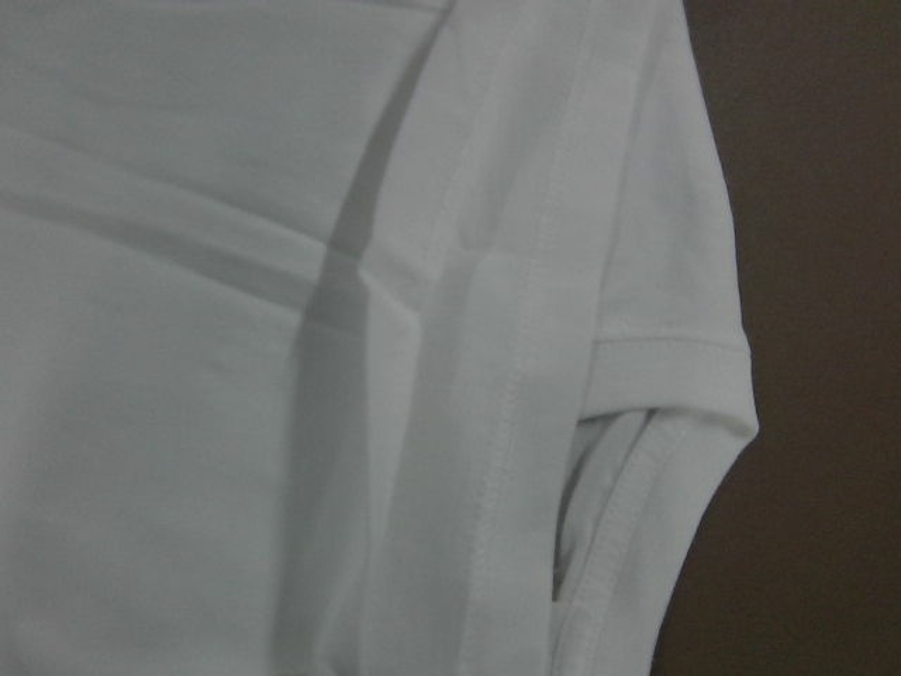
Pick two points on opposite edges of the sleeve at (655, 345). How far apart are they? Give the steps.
Real span ≈ 4.8 cm
Edges: (596, 335), (750, 363)
Apparent span = √((750 - 596)² + (363 - 335)²) = 157 px
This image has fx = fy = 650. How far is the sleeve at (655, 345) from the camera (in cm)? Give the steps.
Distance = focal length · real span / apparent span = 650 · 4.8 / 157 = 19.9 cm
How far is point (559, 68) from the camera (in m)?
0.199
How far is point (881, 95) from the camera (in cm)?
21.8
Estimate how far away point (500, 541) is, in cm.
17.1
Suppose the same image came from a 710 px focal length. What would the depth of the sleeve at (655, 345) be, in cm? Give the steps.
Distance = focal length · real span / apparent span = 710 · 4.8 / 157 = 21.7 cm
